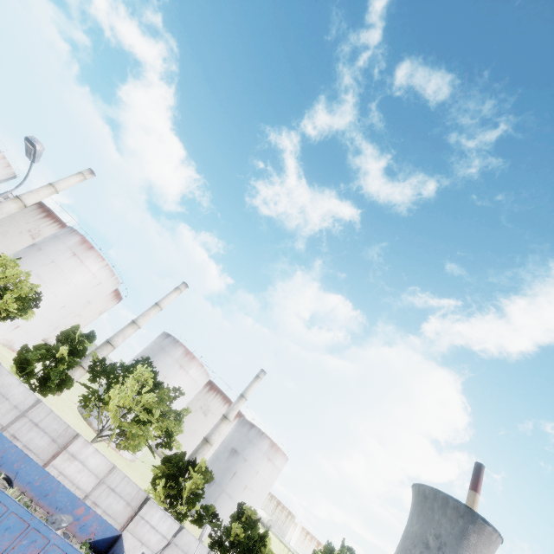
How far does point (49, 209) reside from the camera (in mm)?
75812

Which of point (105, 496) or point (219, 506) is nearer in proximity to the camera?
point (105, 496)

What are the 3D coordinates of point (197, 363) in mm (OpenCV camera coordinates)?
(-14324, 15733, 50094)

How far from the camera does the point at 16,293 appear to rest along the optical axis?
62.2 feet

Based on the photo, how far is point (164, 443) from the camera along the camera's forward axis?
21.7 m

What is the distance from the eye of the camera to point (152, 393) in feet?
68.2

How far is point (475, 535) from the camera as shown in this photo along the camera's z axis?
77.4 metres

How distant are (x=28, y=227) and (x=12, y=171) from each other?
32.8 m

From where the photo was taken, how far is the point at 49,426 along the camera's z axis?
16.2 meters

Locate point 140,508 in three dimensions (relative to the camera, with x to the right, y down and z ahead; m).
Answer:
(-8.70, 14.77, 17.67)

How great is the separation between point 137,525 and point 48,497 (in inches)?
252

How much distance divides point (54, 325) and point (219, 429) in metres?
32.5

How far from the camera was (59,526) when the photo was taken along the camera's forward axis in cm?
1254

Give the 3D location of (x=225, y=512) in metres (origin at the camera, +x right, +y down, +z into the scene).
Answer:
(-8.81, 40.22, 47.41)

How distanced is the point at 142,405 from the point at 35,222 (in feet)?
259

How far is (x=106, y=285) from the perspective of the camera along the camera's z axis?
4781 cm

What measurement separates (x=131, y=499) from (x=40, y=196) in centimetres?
4585

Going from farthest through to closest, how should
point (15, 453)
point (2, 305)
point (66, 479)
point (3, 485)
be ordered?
point (2, 305), point (66, 479), point (15, 453), point (3, 485)

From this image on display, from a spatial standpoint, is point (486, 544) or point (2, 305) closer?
point (2, 305)

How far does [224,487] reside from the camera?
49.2 m

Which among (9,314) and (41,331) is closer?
(9,314)

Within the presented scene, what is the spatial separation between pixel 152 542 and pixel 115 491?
412cm

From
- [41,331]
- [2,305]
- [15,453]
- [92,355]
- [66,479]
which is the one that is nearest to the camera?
[15,453]
